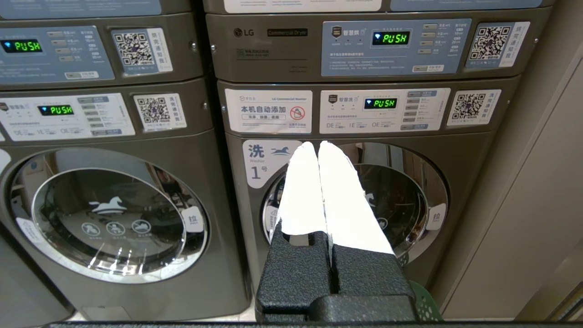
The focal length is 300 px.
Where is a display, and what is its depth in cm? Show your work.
Position in the image: (383, 38)
Edges: (372, 38), (409, 37)
Size in the image = √((409 − 372)² + (38 − 37)²) = 37 px
Actual size ≈ 6.7 cm
Depth = focal length × actual size / size in the image = 300 × 6.7 / 37 = 54.3 cm
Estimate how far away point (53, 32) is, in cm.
53.8
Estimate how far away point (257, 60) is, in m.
0.574
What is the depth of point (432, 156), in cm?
71.2
